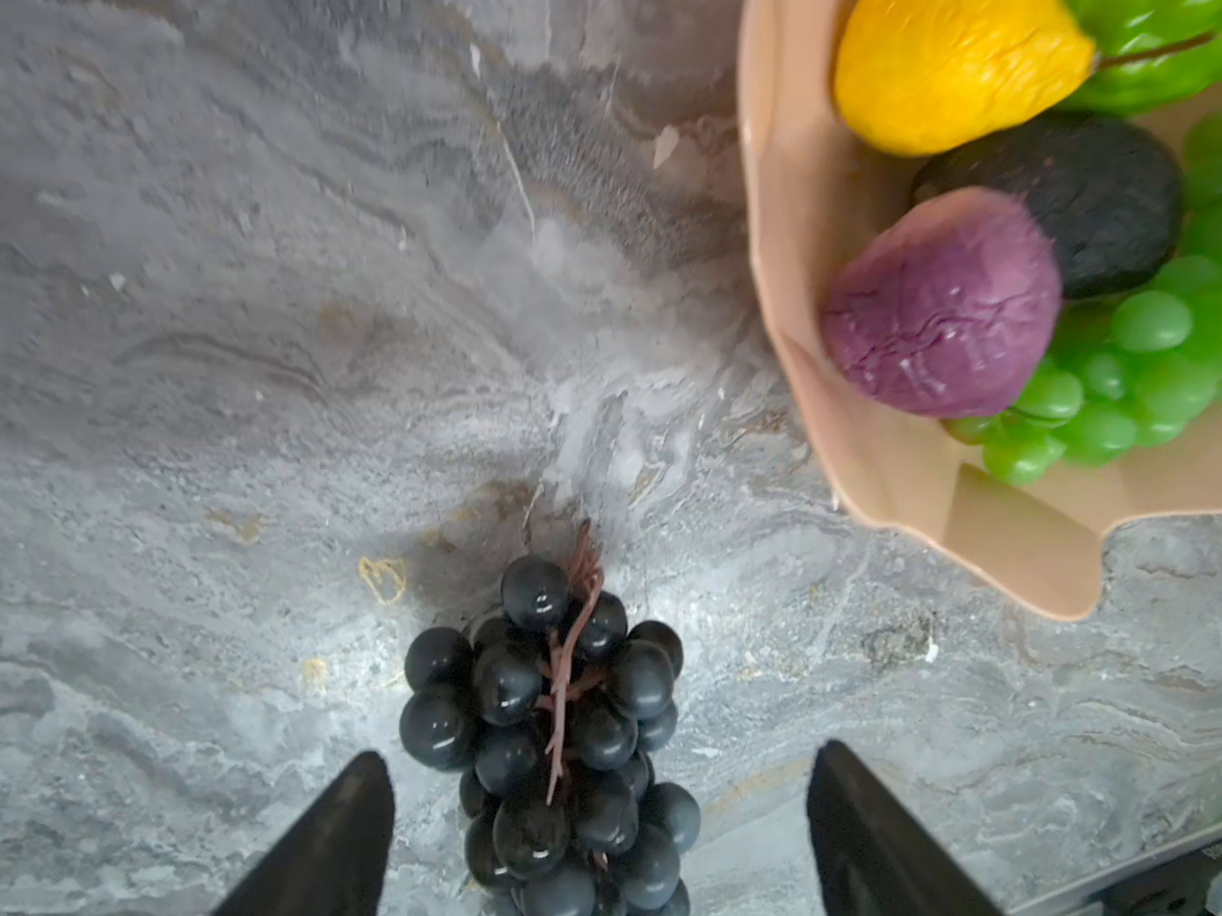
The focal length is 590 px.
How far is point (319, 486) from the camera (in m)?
0.174
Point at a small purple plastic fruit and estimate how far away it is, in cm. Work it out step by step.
Pixel: (941, 309)
Opposite edges: (879, 236), (1026, 382)
Span in pixels = √((1026 - 879)² + (382 - 236)²) = 207 px
True span ≈ 5.4 cm
Depth = focal length · true span / span in pixels = 590 · 5.4 / 207 = 15.4 cm
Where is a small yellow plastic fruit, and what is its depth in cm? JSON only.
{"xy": [964, 49], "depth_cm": 15.5}
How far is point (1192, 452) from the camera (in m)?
0.211
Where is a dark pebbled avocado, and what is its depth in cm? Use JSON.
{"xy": [1094, 174], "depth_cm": 17.7}
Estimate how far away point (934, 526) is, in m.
0.185
